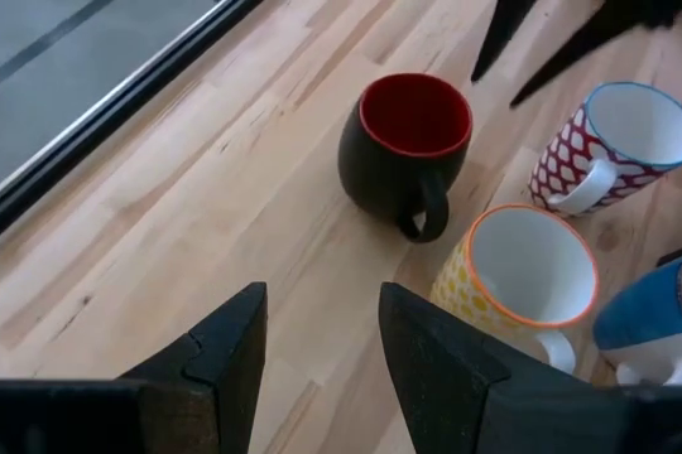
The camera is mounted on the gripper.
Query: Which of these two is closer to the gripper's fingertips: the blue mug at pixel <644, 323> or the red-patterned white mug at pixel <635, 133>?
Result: The blue mug.
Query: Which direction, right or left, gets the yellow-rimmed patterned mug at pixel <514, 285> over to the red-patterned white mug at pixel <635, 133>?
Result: Right.
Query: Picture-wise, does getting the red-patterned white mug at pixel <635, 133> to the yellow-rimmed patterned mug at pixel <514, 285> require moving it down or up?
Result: Down.
